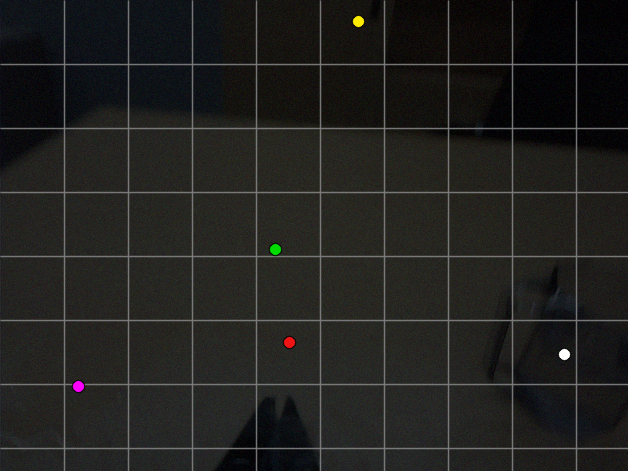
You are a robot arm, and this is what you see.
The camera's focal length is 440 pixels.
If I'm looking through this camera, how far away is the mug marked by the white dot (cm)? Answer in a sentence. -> The picture puts the mug marked by the white dot at a depth of 27.5 centimeters.
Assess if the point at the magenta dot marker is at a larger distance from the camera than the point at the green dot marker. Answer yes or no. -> no
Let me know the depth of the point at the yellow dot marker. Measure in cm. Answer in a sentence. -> The point at the yellow dot marker lies at roughly 139.6 centimeters from the camera.
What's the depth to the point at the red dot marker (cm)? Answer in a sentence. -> Measured from the camera, the point at the red dot marker is 35.7 centimeters away.
